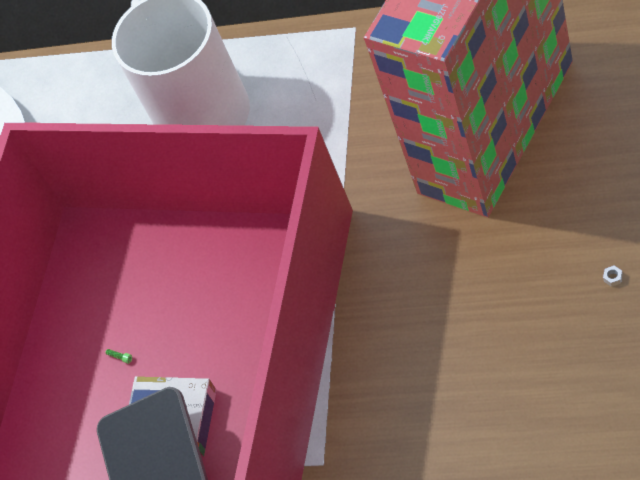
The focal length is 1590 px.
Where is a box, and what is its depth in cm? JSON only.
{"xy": [467, 88], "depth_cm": 112.7}
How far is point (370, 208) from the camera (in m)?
1.280
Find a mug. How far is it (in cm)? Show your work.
Pixel: (189, 83)
Endpoints: (133, 88), (224, 46)
Size in the image = sqrt((224 - 133)^2 + (88 - 46)^2) = 100 px
Actual size ≈ 8.2 cm
Depth = focal length * actual size / size in the image = 1590 * 8.2 / 100 = 130.4 cm
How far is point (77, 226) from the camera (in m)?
1.336
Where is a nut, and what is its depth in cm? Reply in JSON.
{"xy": [612, 271], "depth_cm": 119.6}
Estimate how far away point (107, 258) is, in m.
1.312
